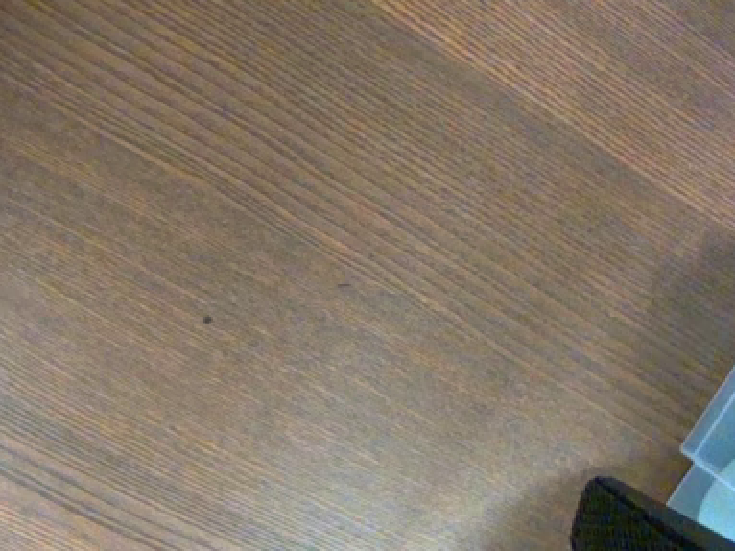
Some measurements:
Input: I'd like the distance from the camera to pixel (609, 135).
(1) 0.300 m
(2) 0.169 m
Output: 1
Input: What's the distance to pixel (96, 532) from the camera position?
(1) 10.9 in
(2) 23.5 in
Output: 1
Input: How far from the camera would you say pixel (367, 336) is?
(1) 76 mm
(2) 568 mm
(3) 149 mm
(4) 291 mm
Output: 4
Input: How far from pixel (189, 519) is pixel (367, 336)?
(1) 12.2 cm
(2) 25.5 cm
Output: 1
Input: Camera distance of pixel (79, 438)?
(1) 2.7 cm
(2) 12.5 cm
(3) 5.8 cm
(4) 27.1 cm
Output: 4
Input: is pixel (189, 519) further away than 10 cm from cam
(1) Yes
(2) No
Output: 1
